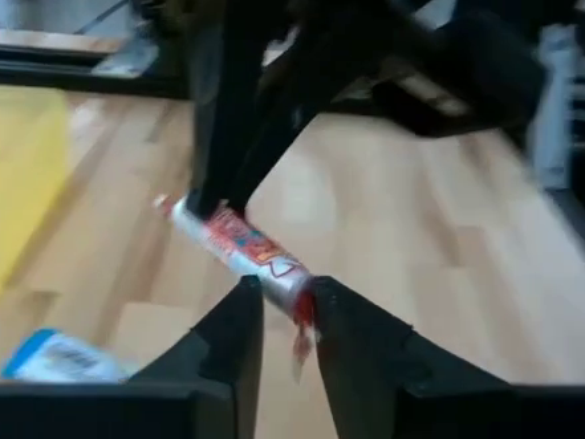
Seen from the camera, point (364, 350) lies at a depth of 70 millimeters.
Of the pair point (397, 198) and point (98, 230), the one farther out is point (397, 198).
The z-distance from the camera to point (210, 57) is 126 millimeters.
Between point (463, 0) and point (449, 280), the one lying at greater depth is point (463, 0).
